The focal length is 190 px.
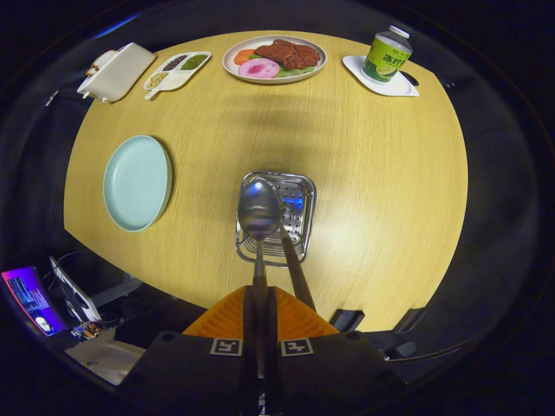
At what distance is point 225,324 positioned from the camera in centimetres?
8.3

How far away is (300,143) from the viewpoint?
0.890ft

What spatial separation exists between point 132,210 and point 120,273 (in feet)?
4.282

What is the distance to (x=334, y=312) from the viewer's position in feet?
0.902

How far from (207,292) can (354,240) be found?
27.9 centimetres

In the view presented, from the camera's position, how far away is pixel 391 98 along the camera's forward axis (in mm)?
244

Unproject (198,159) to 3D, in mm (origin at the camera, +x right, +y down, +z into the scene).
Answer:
(-131, -94, 289)

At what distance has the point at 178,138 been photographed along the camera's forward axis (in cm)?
29.1

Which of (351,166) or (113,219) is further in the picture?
(113,219)

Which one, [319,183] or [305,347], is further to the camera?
[319,183]

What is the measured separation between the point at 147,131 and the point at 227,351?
0.434 metres

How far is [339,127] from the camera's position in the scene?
263 mm

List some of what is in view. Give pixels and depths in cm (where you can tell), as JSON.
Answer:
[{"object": "pale green plate", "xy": [137, 182], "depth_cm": 29.8}, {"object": "lit screen", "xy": [33, 297]}, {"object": "green bottle", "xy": [387, 54]}, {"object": "metal spoon", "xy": [258, 209]}, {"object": "square wire cutlery holder", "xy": [306, 186]}, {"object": "wooden table", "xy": [380, 190], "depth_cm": 26.0}]

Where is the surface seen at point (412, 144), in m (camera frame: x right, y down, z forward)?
(0.235, -0.128, 0.247)

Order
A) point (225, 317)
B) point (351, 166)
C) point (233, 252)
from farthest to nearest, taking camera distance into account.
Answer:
point (233, 252) > point (351, 166) > point (225, 317)

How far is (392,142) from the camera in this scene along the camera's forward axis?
0.828 feet

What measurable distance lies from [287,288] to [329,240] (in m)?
0.116

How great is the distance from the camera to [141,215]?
11.83 inches
